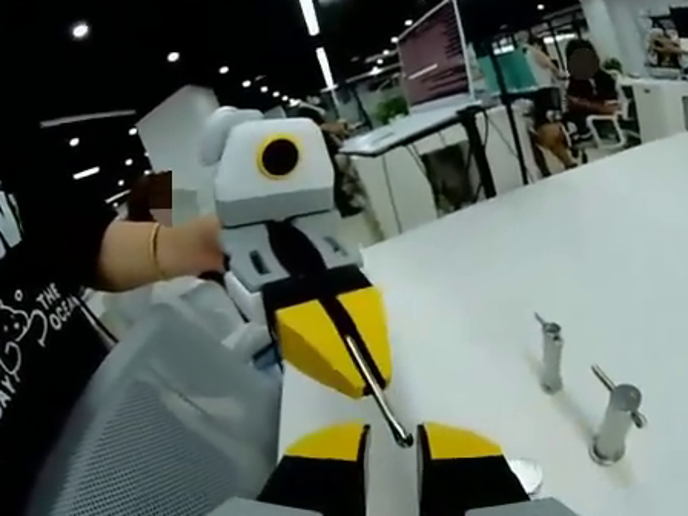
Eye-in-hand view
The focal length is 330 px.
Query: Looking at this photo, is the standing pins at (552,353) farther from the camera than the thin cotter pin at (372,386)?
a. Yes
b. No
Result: a
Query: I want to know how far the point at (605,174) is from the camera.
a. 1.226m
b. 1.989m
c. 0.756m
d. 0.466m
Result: d
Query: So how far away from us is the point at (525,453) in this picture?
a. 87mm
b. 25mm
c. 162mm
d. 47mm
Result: c
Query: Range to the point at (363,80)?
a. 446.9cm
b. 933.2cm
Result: a
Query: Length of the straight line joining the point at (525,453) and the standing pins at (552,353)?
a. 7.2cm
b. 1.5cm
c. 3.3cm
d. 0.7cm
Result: a
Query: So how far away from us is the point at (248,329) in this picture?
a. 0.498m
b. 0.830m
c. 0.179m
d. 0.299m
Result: b
